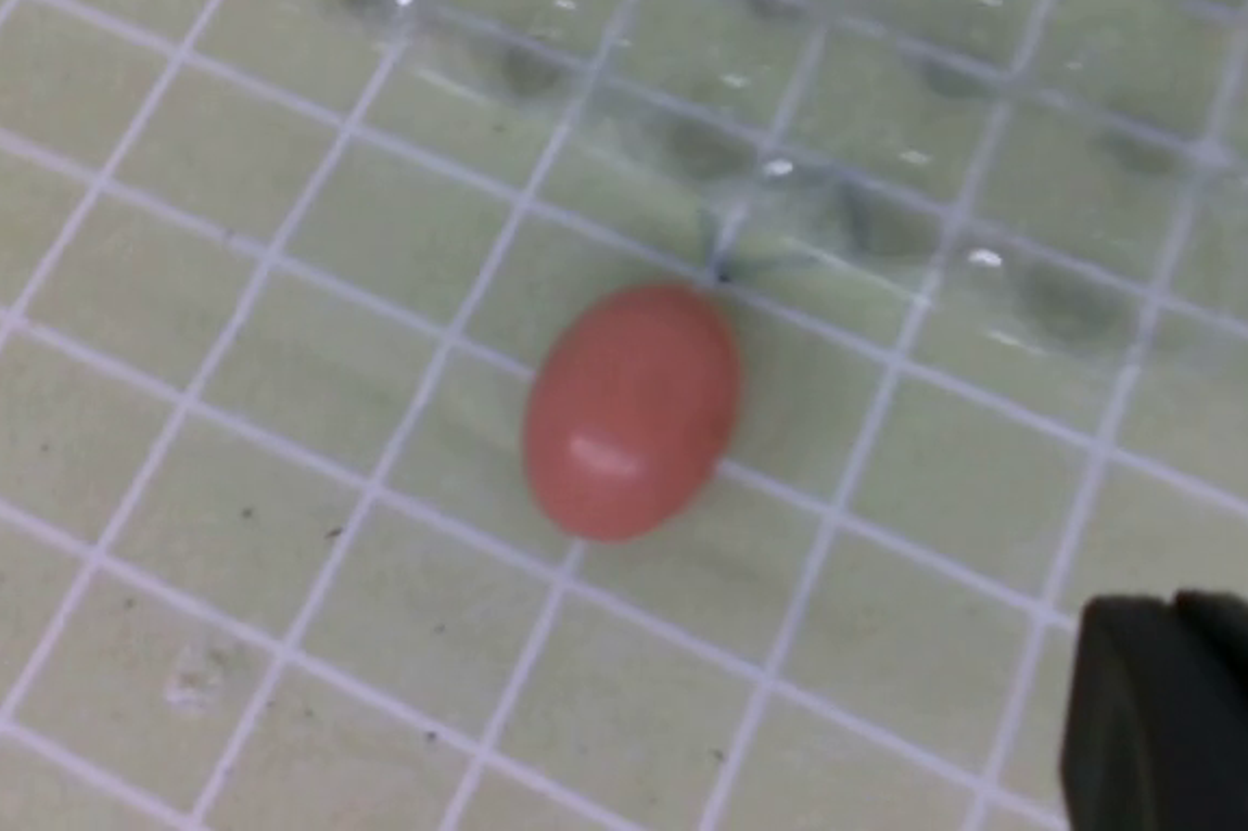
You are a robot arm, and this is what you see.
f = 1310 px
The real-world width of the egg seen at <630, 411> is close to 4.2 cm.
